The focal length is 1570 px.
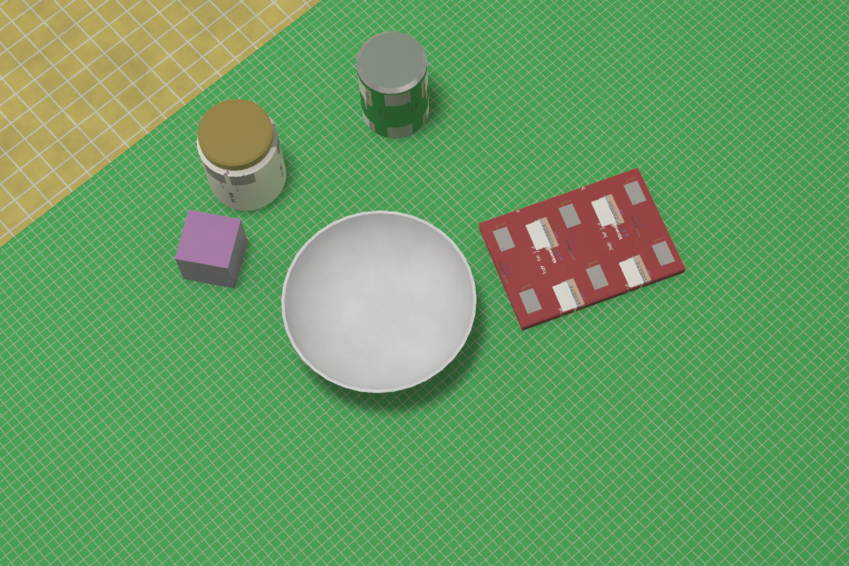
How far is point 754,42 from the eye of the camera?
5.750 feet

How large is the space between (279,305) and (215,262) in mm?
87

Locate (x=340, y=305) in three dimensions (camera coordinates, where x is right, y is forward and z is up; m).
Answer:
(-0.088, 1.641, -0.024)

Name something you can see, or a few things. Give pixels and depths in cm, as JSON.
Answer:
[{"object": "book", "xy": [580, 248], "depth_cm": 165.3}, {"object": "cube", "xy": [211, 248], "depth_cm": 161.2}]

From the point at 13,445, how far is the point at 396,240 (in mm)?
445

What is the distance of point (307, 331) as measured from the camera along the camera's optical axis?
1.611 meters

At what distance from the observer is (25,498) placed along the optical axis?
5.173ft

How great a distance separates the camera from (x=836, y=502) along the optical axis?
5.109 feet

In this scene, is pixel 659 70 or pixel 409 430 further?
pixel 659 70

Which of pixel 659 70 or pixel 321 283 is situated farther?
pixel 659 70

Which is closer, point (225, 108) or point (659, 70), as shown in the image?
point (225, 108)

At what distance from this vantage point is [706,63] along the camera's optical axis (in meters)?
1.744

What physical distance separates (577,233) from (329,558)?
1.405ft

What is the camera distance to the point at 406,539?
5.095 feet

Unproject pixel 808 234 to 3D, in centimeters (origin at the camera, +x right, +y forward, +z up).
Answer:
(40.8, 166.5, 5.1)

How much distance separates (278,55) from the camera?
1.759 meters

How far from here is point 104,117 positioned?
8.225 ft

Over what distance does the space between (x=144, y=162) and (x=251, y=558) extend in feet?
1.499
